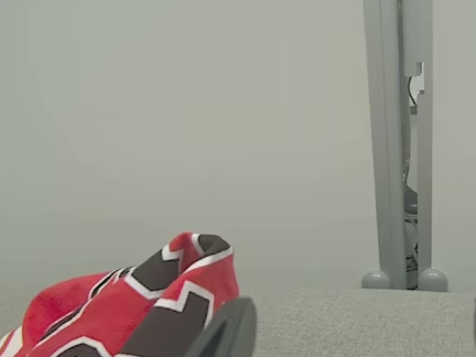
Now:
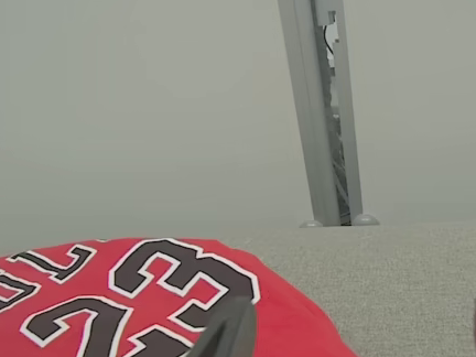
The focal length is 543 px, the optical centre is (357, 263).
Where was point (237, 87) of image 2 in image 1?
[315, 133]
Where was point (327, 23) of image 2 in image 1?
[413, 74]
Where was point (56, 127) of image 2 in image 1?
[133, 160]
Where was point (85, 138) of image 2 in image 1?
[159, 173]
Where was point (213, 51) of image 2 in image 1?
[294, 96]
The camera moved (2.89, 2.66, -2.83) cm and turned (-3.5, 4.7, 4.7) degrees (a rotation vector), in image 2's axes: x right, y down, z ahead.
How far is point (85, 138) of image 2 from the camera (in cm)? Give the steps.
Same point in image 1: (159, 173)
Lens distortion: small
With the camera's turn undone = (159, 173) rotated by (3.5, -4.7, -4.7) degrees = (96, 154)
Parallax in y = 154 - 138 = 16 px
Pixels from centre = 154 - 263 = -109 px
Depth = (focal length * move down - pixels from centre * move ahead) / parallax = (543 * 2.66 - (-109) * (-2.83)) / 16 = (1444.38 - 308.47) / 16 = 1135.91 / 16 = 71.0 cm
